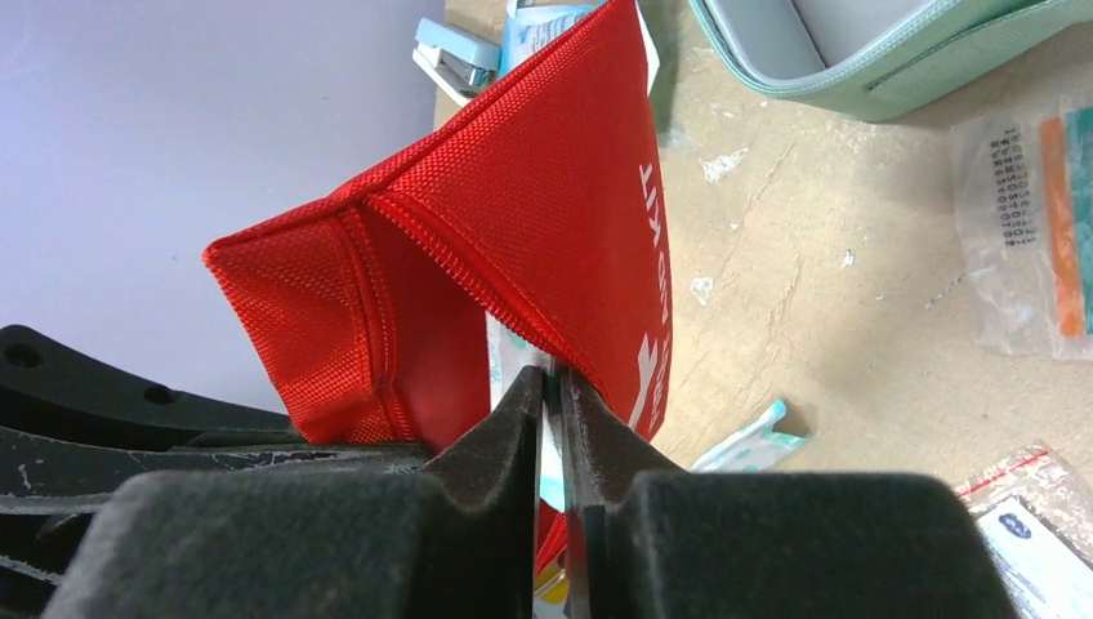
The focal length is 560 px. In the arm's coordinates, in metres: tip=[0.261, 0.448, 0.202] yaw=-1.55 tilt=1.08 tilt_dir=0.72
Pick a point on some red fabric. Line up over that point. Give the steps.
Red fabric: at (503, 222)
Where the gripper would land: (646, 355)
Gap right in the picture ≈ 0.016 m (measured parallel to the ground, though from here the point appears left of the landing spot)
Gap up in the picture ≈ 0.040 m
Picture right, in the arm's axes = (cos(yaw), sin(yaw)) = (cos(-1.55), sin(-1.55)) = (0.021, -1.000)
Picture up, in the arm's axes = (-sin(yaw), cos(yaw)) = (1.000, 0.021)
Move = gap right × picture right + gap up × picture up = 0.016 × (0.021, -1.000) + 0.040 × (1.000, 0.021) = (0.040, -0.015) m
New position = tip + move = (0.261, 0.448) + (0.040, -0.015) = (0.301, 0.433) m
Distance to move = √(0.040² + (-0.015)²) = 0.043 m
Lined up to begin with (within 0.02 m)? 0.043 ≥ 0.02, so no
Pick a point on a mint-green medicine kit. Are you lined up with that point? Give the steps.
Mint-green medicine kit: at (862, 58)
Where the gripper would land: (646, 355)
Gap right in the picture ≈ 0.032 m
Gap up in the picture ≈ 0.091 m
Picture right, in the arm's axes = (cos(yaw), sin(yaw)) = (cos(-1.55), sin(-1.55)) = (0.021, -1.000)
Picture up, in the arm's axes = (-sin(yaw), cos(yaw)) = (1.000, 0.021)
Move = gap right × picture right + gap up × picture up = 0.032 × (0.021, -1.000) + 0.091 × (1.000, 0.021) = (0.092, -0.030) m
New position = tip + move = (0.261, 0.448) + (0.092, -0.030) = (0.353, 0.418) m
Distance to move = √(0.092² + (-0.030)²) = 0.097 m
Lined up (within 0.02 m)? 0.097 ≥ 0.02, so no
